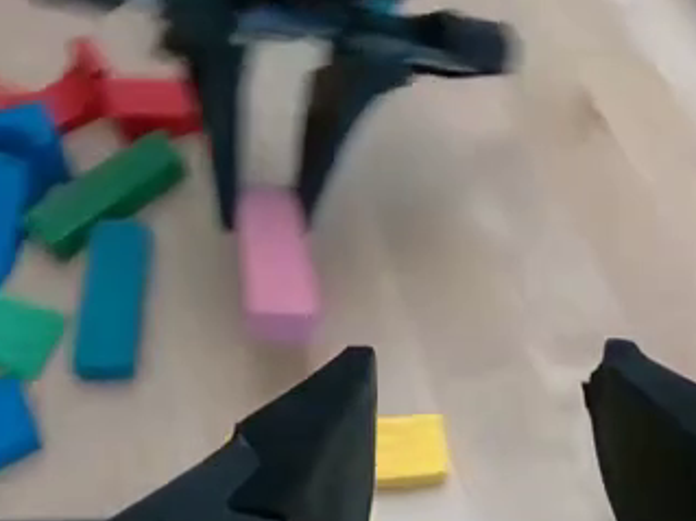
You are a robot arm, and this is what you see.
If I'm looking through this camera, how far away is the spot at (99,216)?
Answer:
13.1in
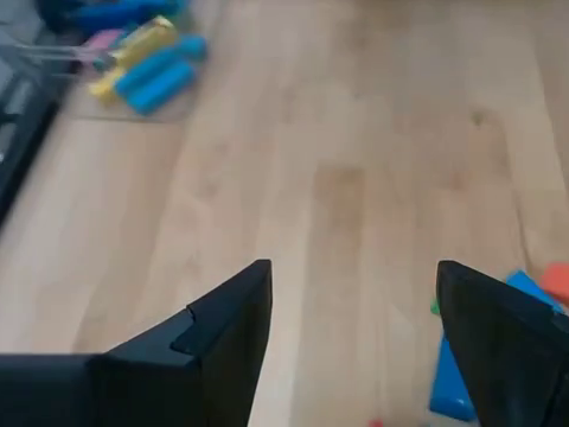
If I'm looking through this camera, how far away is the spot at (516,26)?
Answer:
16.7in
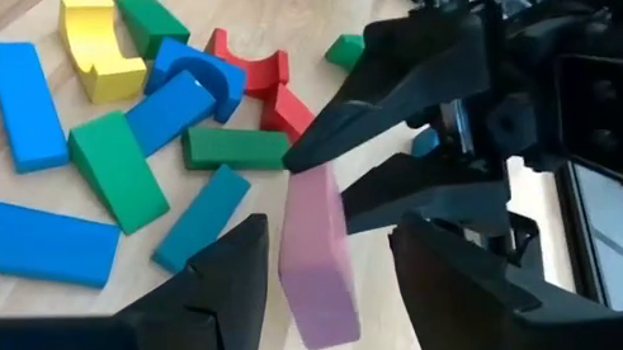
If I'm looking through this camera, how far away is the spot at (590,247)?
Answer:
17.9in
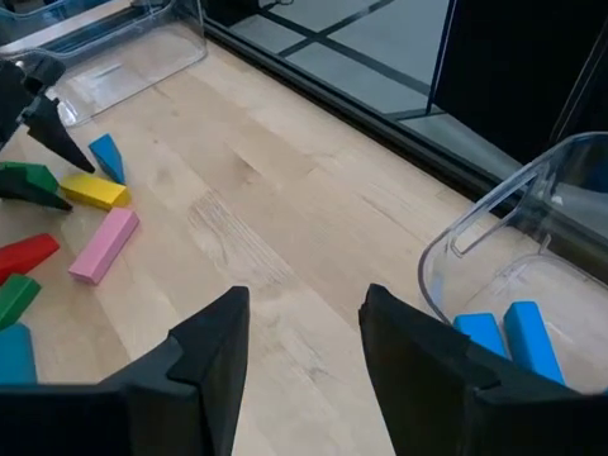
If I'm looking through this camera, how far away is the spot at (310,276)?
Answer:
13.0in
